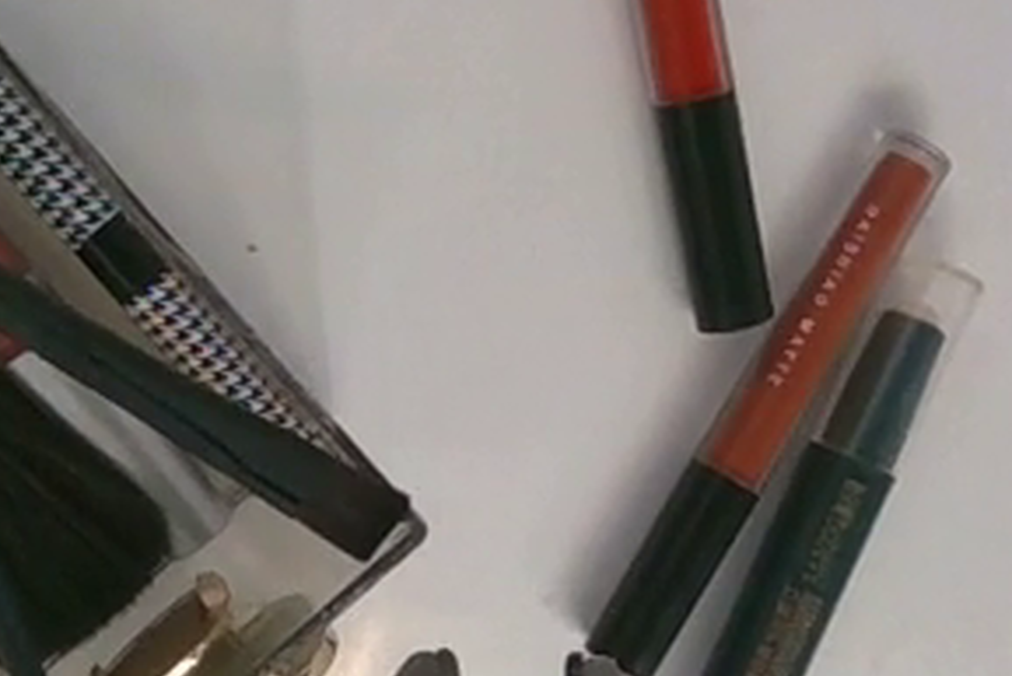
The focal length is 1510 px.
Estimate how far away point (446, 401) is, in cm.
25.2
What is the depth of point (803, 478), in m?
0.261
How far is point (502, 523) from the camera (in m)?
0.259
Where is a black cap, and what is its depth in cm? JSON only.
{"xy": [698, 124], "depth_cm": 24.1}
